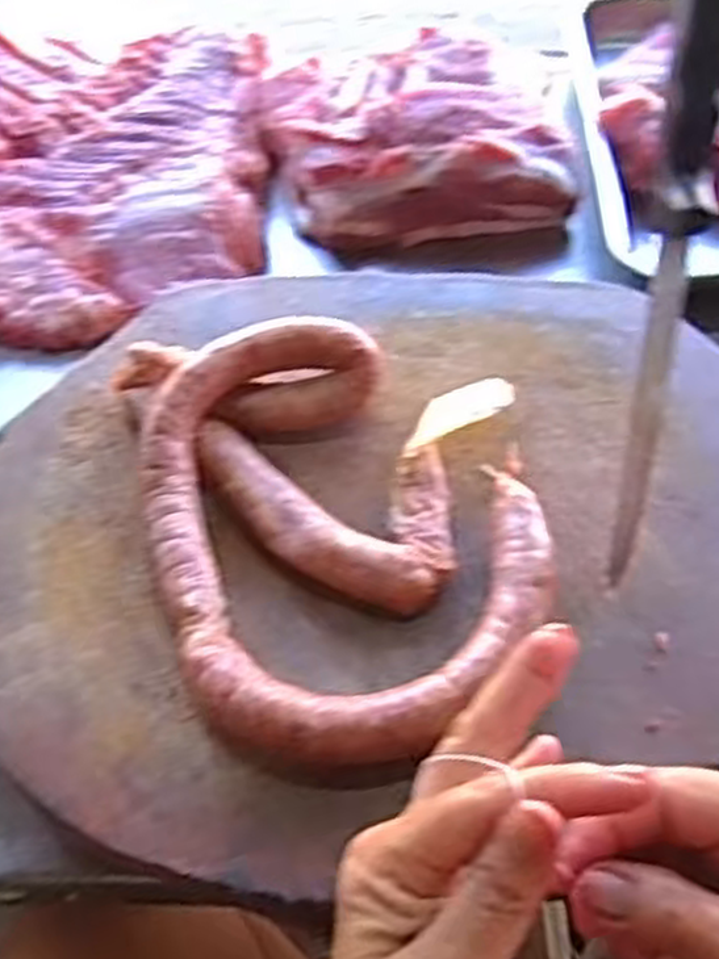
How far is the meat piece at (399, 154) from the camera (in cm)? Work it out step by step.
Endpoints: (265, 140), (572, 140)
Real size ≈ 25.1 cm
Size in the image = 572 - 265 = 307 px
Focal length ≈ 1020 px
Distance = focal length · real size / size in the image = 1020 · 25.1 / 307 = 83.4 cm
